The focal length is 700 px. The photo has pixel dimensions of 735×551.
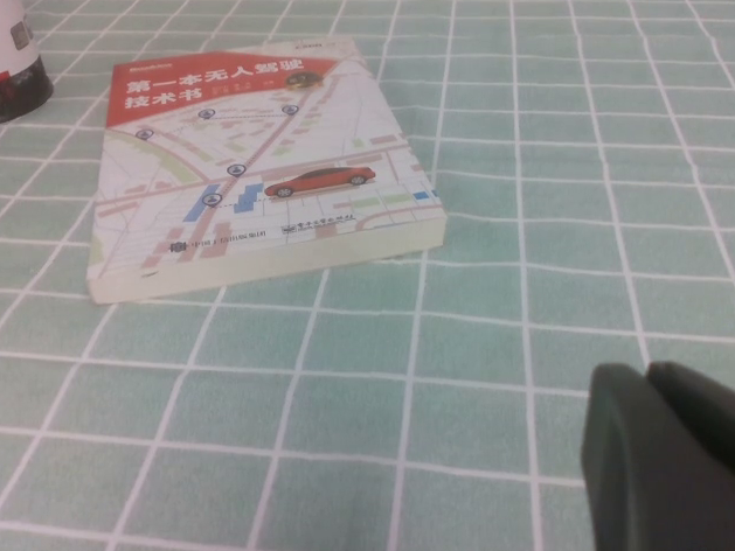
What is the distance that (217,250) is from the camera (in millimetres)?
317

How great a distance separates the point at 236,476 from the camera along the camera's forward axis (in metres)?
0.24

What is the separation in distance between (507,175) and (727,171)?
0.11m

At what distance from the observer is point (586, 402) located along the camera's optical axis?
26.2 centimetres

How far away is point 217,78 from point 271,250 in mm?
185

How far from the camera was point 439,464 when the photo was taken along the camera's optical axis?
243 mm

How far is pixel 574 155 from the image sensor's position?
388 mm

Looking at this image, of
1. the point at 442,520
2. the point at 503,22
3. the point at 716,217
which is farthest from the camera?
the point at 503,22

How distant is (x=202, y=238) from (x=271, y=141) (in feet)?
0.29

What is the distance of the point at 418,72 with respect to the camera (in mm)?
473

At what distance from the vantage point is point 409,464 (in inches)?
9.59

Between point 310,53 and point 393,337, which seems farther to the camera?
point 310,53

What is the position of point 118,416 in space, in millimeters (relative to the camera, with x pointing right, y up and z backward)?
(-94, -53, -267)

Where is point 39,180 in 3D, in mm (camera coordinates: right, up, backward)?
(-184, 53, -398)

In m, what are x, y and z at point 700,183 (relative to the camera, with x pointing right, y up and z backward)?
(0.168, 0.046, -0.363)

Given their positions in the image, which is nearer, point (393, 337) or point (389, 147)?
point (393, 337)

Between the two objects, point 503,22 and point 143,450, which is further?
point 503,22

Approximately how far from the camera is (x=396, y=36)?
1.702 ft

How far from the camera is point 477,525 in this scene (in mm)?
225

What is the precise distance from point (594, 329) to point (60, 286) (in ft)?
0.78

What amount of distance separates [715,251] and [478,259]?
106mm

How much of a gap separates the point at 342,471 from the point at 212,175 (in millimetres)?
186

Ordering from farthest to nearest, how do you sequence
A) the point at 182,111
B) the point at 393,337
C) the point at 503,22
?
the point at 503,22
the point at 182,111
the point at 393,337
